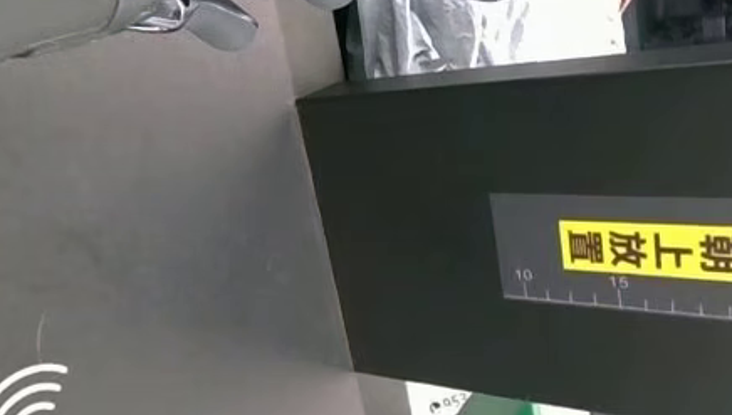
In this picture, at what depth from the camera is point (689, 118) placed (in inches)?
9.21

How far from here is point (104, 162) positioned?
0.230m

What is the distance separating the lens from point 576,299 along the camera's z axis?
10.96 inches

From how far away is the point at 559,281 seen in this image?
27.9 cm

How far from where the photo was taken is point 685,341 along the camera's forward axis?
261 millimetres

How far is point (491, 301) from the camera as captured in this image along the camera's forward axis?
299mm

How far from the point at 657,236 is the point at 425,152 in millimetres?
91

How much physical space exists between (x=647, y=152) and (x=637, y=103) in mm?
17

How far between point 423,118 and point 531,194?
0.051m

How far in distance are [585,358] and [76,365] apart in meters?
0.185

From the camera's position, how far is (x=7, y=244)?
20.2 centimetres

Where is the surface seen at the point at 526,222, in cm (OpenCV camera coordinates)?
(6.0, 0.5, 27.8)

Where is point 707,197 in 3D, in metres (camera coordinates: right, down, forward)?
(0.111, -0.004, 0.239)

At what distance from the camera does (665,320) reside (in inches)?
10.33

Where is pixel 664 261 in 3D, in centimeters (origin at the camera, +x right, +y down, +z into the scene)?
(10.2, 1.8, 25.4)

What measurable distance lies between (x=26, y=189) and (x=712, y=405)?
0.242 meters

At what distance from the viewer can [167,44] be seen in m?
0.252

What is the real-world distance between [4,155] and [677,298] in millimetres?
223
